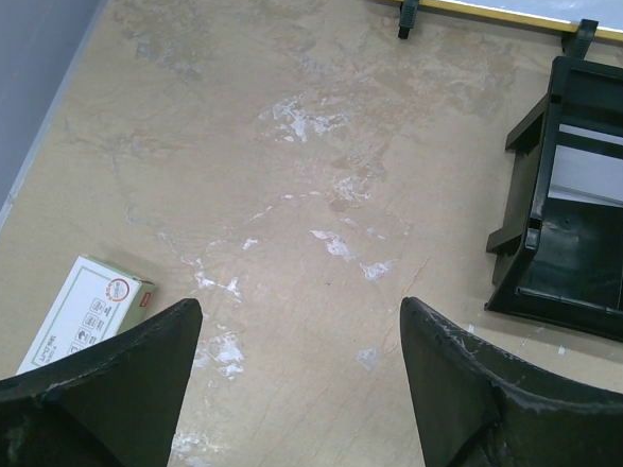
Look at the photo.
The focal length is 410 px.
Is the point at <567, 300> more than 47 cm from where the picture was taken? Yes or no?

no

Is the point at <52, 197> more than 20 cm from where the picture was taken? Yes or no?

yes

Is the point at <550, 289> more than 50 cm from where the picture was taken? Yes or no?

no

Is the point at <220, 372> more than 70 cm from where the picture was taken? Yes or no?

no

Is the point at <592, 207> more than 63 cm from where the picture was taken? Yes or no?

no

Is the point at <209, 57> more than 60 cm from where the picture was taken? Yes or no?

no

If I drew a straight line from the point at <567, 300> to the point at <220, 372>, how long would it be? Measure in centimetres. Round it.

26 cm

What distance separates the point at <209, 0> from the camera? Measure in centimetres. Round it.

40 cm

